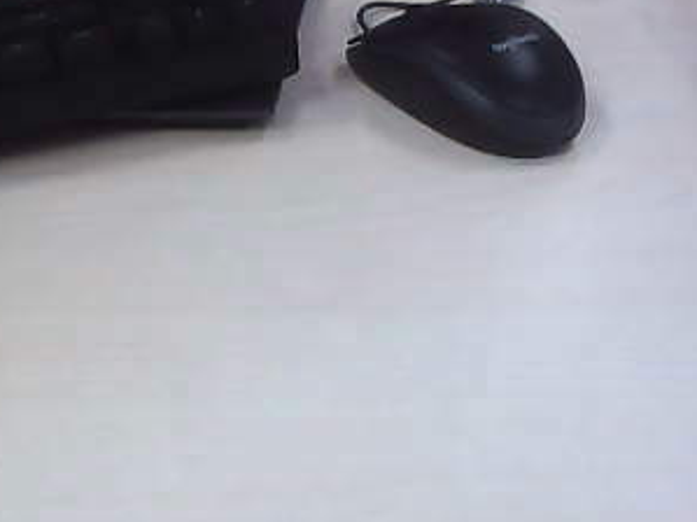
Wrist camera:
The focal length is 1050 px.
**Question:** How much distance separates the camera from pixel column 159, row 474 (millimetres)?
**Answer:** Approximately 274 mm.

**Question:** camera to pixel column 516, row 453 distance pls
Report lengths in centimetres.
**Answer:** Approximately 28.3 cm.

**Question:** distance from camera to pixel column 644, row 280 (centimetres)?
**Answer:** Approximately 34.5 cm.

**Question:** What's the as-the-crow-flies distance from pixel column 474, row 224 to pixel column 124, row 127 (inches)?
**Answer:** Approximately 5.9 in.

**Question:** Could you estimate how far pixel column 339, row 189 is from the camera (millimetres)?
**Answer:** Approximately 386 mm.

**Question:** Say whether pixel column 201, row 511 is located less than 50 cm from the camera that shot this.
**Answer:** Yes.

